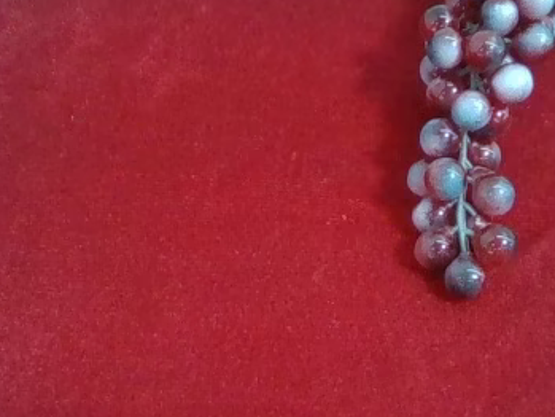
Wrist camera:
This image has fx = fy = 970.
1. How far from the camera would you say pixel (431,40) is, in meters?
0.460m
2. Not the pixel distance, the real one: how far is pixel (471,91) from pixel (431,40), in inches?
1.3in
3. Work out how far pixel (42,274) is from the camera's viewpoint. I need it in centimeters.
42.6cm
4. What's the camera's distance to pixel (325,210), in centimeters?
45.3cm
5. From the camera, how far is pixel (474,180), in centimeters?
43.6cm
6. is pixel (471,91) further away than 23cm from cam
yes
